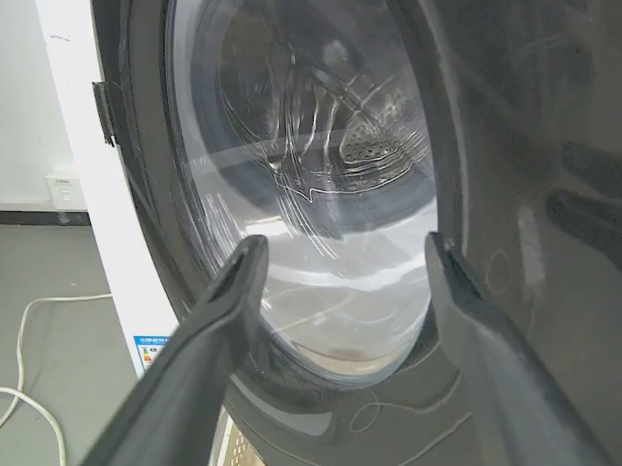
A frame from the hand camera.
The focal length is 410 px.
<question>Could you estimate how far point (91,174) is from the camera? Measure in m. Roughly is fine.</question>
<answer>0.48</answer>
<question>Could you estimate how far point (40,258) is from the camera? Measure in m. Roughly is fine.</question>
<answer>1.05</answer>
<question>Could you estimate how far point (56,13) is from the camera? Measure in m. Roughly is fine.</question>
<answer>0.39</answer>
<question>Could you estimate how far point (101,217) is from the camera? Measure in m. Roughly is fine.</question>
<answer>0.51</answer>
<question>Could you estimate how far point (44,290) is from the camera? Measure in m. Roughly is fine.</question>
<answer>0.95</answer>
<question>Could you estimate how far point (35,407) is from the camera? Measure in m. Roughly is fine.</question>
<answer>0.68</answer>
